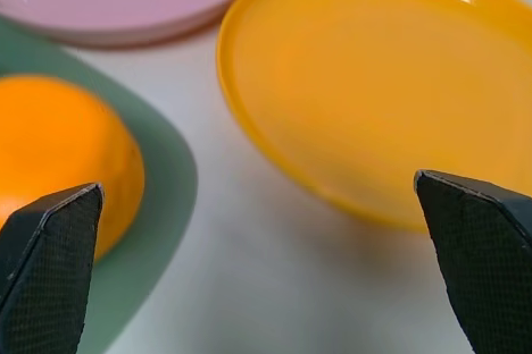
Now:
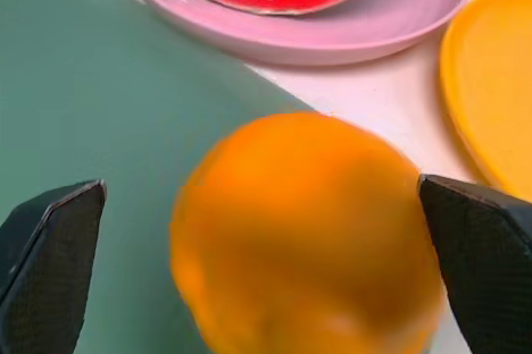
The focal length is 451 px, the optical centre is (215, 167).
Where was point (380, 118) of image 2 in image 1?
[180, 86]
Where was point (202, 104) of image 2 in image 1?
hidden
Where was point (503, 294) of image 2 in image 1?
on the gripper
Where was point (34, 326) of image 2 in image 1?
on the gripper
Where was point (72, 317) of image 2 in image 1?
on the gripper
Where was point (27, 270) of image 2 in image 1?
on the gripper
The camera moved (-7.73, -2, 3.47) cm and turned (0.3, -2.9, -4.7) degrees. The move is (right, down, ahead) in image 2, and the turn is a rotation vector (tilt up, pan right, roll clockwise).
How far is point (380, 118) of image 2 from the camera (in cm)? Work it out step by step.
Same point in image 1: (180, 86)
Lens distortion: small
With the camera's turn undone = (180, 86) rotated by (-0.3, 2.9, 4.7) degrees = (210, 87)
Parallax in x = 210 - 380 = -170 px
Pixels from centre = 210 - 215 = -5 px
Depth = (focal length * move right - pixels from centre * move ahead) / parallax = (451 * (-7.73) - (-5) * 3.47) / (-170) = (-3486.23 - (-17.35)) / (-170) = -3468.88 / (-170) = 20.4 cm
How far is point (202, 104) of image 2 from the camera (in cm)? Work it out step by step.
Same point in image 1: hidden, so can't triangulate
Depth by eye ≈ 19.7 cm
